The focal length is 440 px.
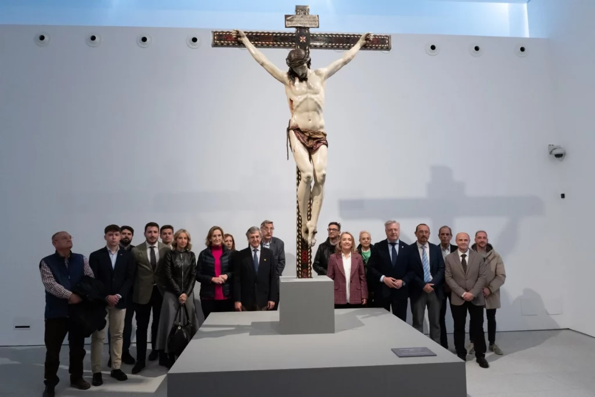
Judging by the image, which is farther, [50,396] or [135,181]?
[135,181]

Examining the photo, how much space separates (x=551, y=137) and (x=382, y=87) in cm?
251

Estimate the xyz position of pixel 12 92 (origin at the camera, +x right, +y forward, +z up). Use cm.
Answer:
(-370, 578, 137)

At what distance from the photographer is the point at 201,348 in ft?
9.60

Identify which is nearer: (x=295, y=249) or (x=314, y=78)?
(x=314, y=78)

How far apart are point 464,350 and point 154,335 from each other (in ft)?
10.4

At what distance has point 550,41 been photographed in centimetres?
641

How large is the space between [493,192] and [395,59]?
231 cm

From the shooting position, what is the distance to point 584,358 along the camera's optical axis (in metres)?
4.67

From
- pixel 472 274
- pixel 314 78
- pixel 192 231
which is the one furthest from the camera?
pixel 192 231

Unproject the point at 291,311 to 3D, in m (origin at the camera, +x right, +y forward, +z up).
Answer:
(-0.04, 3.30, -0.84)

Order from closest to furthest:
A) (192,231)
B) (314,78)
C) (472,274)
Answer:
(314,78)
(472,274)
(192,231)

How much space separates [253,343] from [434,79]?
475cm

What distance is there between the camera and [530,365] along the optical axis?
4.43m

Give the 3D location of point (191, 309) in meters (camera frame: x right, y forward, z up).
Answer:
(-1.05, 4.40, -1.09)

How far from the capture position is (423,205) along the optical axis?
6.05m

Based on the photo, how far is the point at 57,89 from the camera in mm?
5840

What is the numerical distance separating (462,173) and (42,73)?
5.78 m

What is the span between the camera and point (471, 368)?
4332 mm

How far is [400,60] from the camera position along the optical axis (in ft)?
20.5

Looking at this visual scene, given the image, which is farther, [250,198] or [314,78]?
[250,198]

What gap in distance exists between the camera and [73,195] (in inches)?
224

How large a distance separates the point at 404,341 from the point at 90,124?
483 centimetres
